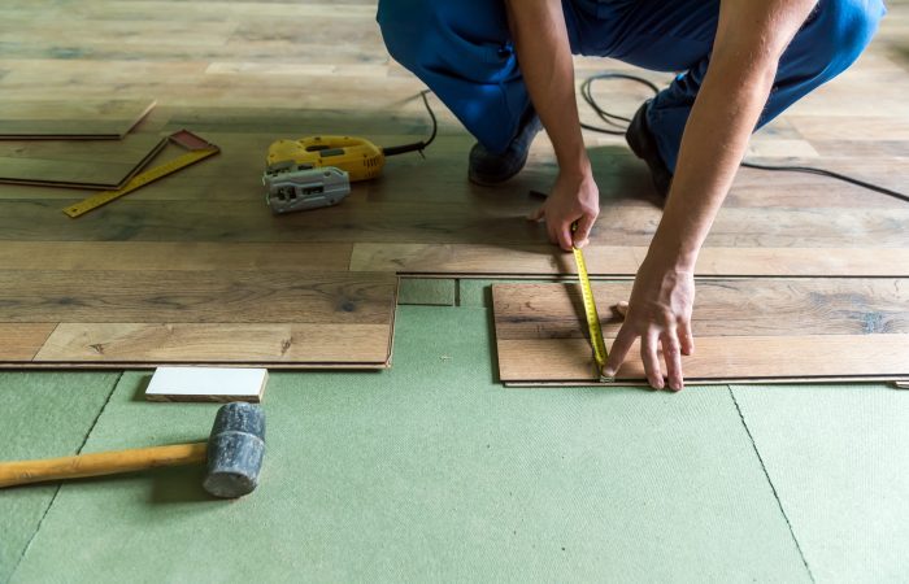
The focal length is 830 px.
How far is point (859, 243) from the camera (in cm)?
164.2
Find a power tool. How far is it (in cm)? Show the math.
Position in the image: (326, 168)
Endpoints: (266, 187), (435, 131)
Size in pixels = sqrt((435 - 266)**2 + (187 - 131)**2) = 178 px
Actual size ~ 36.0 cm
Distance = focal length * actual size / size in pixels = 830 * 36.0 / 178 = 167.9 cm
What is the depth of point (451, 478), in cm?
122.8
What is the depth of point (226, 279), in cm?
150.7
